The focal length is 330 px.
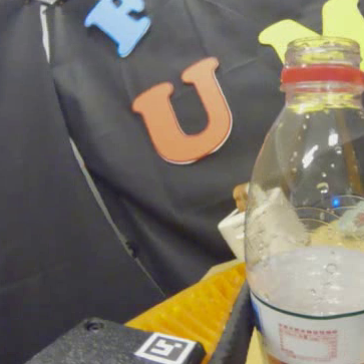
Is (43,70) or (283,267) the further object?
(43,70)

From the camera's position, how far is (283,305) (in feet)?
0.329

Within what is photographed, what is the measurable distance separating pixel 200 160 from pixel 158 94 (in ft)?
0.903

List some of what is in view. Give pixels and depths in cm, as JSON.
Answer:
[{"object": "bottle", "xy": [324, 240], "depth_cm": 9.3}]

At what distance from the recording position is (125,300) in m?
0.957

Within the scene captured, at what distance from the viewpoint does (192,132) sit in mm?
977

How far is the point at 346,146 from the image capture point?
0.092m

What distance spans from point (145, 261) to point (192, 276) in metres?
0.173

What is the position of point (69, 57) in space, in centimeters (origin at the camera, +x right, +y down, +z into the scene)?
(-48.3, -50.0, 115.7)

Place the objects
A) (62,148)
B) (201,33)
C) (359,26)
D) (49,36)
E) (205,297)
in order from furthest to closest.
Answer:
(49,36)
(62,148)
(201,33)
(359,26)
(205,297)

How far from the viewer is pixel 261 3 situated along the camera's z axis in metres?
0.865

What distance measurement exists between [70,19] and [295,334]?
1.469 m

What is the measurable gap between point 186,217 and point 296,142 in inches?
36.44

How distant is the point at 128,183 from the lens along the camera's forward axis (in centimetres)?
107.0

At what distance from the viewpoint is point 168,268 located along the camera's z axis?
1073 mm

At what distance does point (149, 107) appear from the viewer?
40.67 inches

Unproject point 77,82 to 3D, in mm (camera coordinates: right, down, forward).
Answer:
(-413, -379, 1130)

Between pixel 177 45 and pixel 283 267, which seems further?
pixel 177 45
